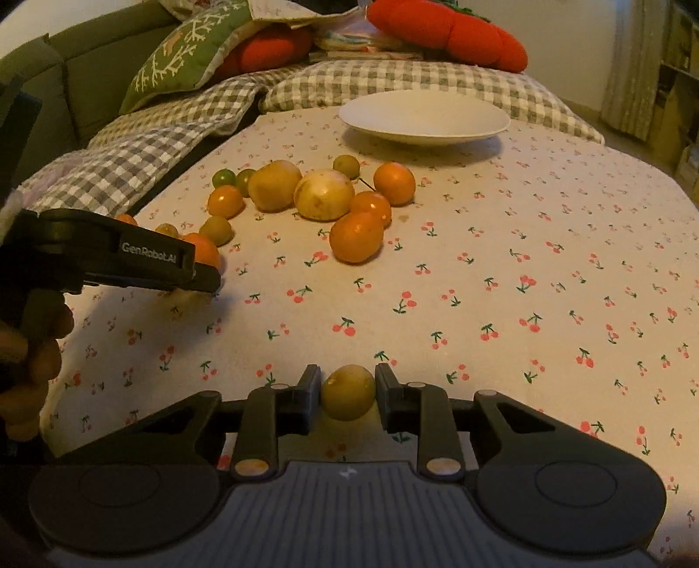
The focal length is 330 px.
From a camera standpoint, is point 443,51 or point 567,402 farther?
point 443,51

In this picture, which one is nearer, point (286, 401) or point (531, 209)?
point (286, 401)

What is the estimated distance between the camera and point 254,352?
0.610 ft

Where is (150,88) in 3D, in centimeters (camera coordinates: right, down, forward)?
(-43.6, -46.2, 50.8)

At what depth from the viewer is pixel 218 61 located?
487mm

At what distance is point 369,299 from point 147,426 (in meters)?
0.157

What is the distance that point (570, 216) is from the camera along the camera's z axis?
25.7 centimetres

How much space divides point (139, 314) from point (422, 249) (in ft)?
0.735

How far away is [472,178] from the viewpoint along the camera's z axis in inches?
11.78

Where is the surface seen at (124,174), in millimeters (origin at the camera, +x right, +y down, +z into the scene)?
(-288, -157, 325)

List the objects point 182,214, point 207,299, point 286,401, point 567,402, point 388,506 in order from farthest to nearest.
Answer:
point 182,214 → point 207,299 → point 567,402 → point 286,401 → point 388,506

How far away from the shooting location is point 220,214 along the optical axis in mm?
283

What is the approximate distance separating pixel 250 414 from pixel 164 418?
24 millimetres

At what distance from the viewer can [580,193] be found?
285 millimetres

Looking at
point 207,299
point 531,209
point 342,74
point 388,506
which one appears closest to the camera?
point 388,506

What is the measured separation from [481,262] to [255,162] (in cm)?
30.3

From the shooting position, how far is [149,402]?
16.6cm

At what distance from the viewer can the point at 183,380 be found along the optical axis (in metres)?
0.176

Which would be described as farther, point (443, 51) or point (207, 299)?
point (443, 51)

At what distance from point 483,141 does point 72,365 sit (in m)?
0.513

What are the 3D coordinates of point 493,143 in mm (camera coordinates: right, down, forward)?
(193, -203, 365)

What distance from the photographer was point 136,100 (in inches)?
22.06

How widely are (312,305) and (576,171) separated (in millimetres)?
382
